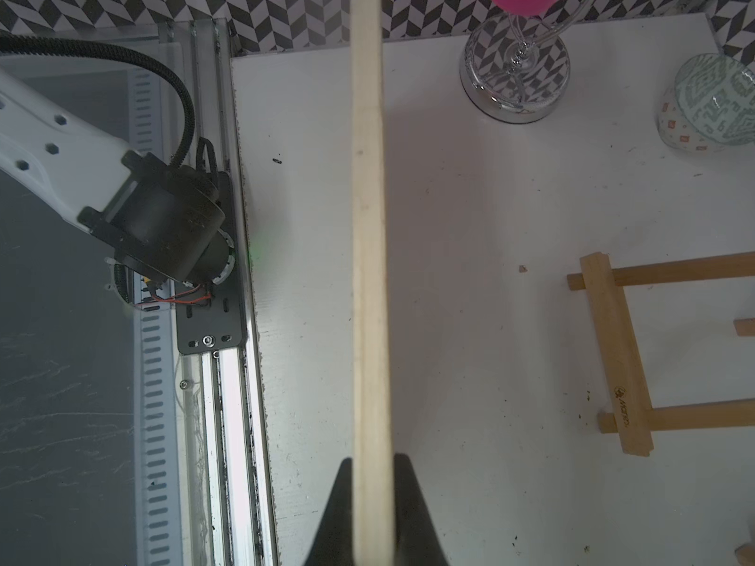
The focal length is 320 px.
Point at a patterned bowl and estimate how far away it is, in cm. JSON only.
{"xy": [713, 106], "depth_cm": 41.7}
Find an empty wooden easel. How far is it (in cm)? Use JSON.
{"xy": [615, 352], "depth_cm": 32.9}
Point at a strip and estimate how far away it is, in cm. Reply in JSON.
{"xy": [370, 245], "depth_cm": 7.5}
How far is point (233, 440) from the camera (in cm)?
33.5
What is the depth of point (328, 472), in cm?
33.7
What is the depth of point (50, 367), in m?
0.335
